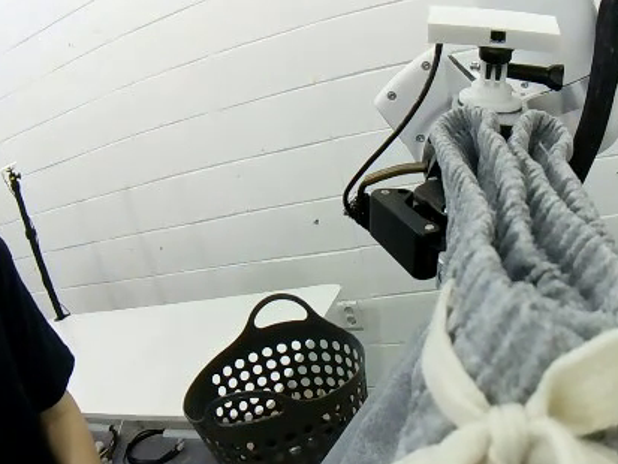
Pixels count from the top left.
From the viewpoint of this shot, is the surface at (603, 196) under 0.8 meters away?
a. No
b. Yes
a.
What's the range from the camera to the surface at (189, 446)?
a. 6.37 meters
b. 3.88 meters
c. 2.36 meters
d. 10.47 meters
c.
What's farther from the viewpoint: the surface at (86, 359) or the surface at (5, 217)?
a. the surface at (5, 217)
b. the surface at (86, 359)
a.
Is the separation between the surface at (102, 226) and the camera under 4 meters?
a. Yes
b. No
a.
How far into the scene is the surface at (352, 297), counting from the camera?
a. 1.96 meters
b. 0.91 meters
a.
Is the surface at (66, 181) at less than 5 meters from the camera?
a. Yes
b. No
a.
